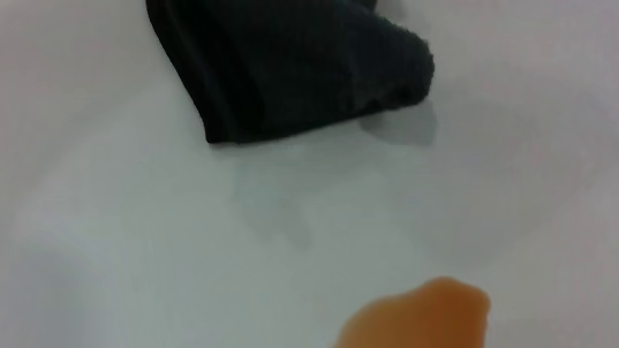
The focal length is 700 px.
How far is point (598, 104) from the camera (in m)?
0.289
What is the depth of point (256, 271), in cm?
25.2
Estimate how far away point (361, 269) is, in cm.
25.3
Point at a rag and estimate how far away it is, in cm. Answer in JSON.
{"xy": [293, 61], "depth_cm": 26.9}
